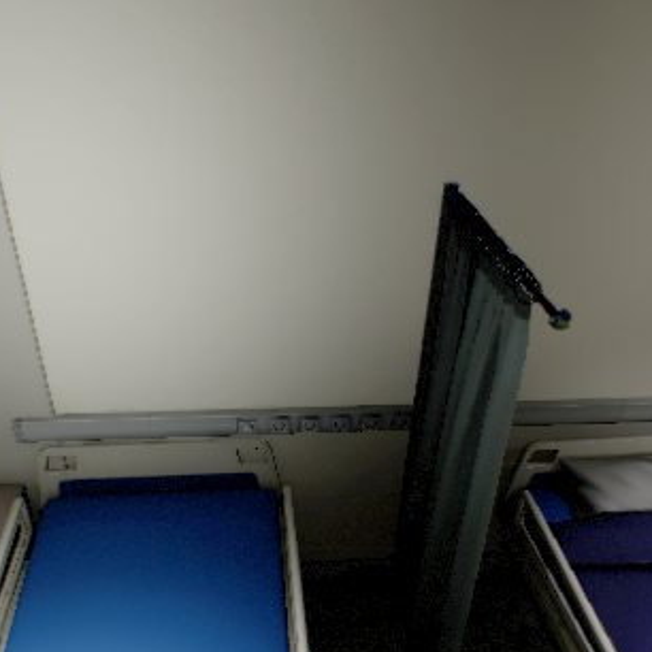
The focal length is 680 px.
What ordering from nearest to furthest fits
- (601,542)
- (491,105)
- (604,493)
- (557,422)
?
(491,105) < (601,542) < (604,493) < (557,422)

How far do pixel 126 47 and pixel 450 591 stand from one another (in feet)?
6.56

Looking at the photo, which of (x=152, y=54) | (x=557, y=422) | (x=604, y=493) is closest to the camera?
(x=152, y=54)

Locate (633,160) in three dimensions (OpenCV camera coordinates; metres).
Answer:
(1.06, -0.55, 2.49)

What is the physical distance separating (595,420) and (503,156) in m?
1.24

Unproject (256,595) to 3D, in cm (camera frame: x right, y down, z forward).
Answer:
(-26, 99, 237)

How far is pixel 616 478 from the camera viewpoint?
277 centimetres

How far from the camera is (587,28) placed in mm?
2291

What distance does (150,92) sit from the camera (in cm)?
222

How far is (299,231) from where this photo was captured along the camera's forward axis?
246 centimetres

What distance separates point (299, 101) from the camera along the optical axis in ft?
7.48

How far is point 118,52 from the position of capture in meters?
2.16

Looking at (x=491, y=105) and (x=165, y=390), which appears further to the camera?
(x=165, y=390)

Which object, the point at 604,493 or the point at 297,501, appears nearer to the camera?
the point at 604,493

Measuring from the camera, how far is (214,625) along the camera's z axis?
226 centimetres

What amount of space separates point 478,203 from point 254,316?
894mm

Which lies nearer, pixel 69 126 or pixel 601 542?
pixel 69 126

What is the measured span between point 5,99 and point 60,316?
0.71 meters

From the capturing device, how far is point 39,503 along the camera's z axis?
2.84 metres

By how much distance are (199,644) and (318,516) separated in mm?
990

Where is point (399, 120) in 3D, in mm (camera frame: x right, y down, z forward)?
(236, -639, 2343)

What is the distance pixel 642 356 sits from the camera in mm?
2873

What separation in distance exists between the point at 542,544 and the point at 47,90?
93.2 inches
